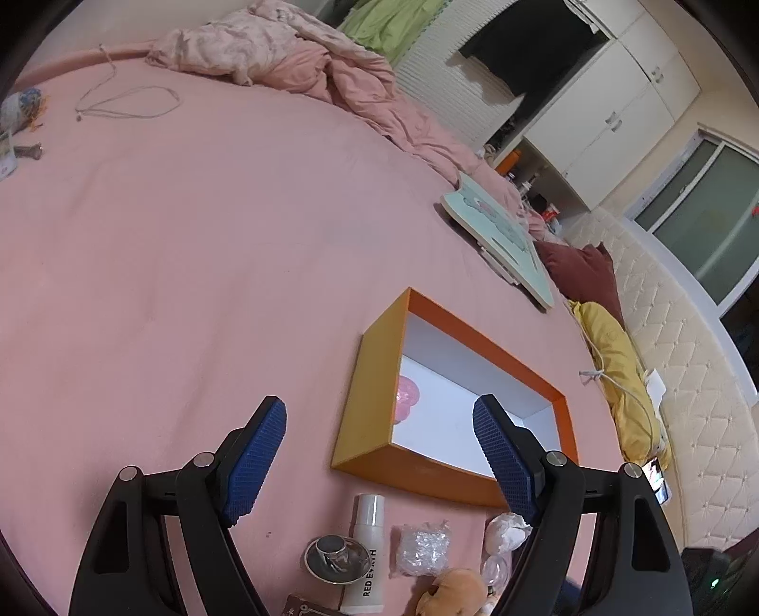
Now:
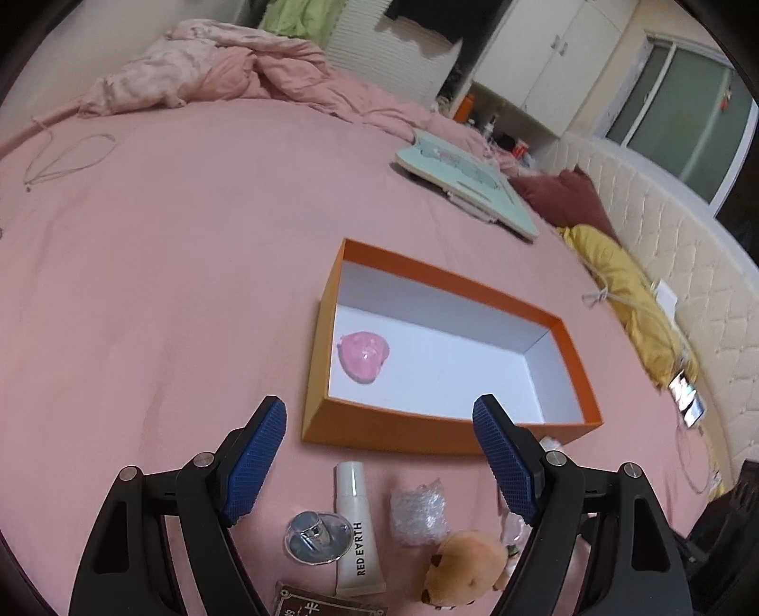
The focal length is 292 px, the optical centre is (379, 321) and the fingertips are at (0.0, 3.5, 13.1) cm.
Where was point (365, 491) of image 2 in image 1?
[382, 523]
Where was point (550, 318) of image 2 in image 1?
[555, 393]
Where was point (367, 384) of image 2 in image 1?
[395, 424]
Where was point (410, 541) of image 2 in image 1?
[412, 571]
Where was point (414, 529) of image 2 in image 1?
[420, 562]
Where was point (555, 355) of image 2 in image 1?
[553, 427]
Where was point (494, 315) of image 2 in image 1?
[512, 382]
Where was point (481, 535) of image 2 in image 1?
[472, 573]
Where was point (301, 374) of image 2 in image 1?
[340, 404]
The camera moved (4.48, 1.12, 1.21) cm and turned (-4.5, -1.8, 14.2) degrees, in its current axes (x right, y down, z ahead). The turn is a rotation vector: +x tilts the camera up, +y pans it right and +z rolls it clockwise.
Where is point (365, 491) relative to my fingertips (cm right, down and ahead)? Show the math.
Same point in image 1: (382, 523)
Lens distortion: too large to triangulate
Depth by eye ~ 14.8 cm
Right of the camera ~ -0.8 cm
Down from the camera ~ 9.7 cm
Offset = (right, down, depth) - fingertips = (-0.8, 9.7, 14.8) - (0.0, 3.5, 13.1) = (-0.8, 6.2, 1.7) cm
Between the fingers? no
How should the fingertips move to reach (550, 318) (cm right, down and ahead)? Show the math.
Same point in image 1: (555, 393)
Lens distortion: too large to triangulate
Depth by eye ~ 26.7 cm
Right of the camera ~ 17.8 cm
Down from the camera ~ -0.4 cm
Offset = (right, down, depth) - fingertips = (17.8, -0.4, 26.7) - (0.0, 3.5, 13.1) = (17.8, -3.9, 13.6) cm
Between the fingers? no
